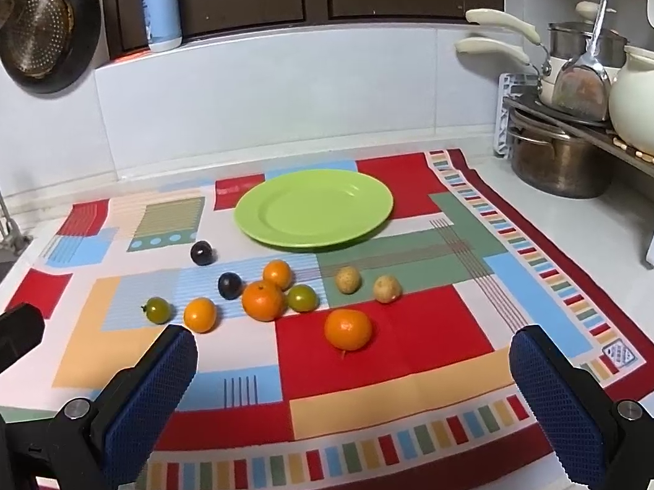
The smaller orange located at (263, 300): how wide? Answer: Around 4.1 cm, I'd say.
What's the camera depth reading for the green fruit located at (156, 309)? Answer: The camera is 33.9 cm from the green fruit located at (156, 309).
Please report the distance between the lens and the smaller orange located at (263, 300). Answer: About 34.2 cm.
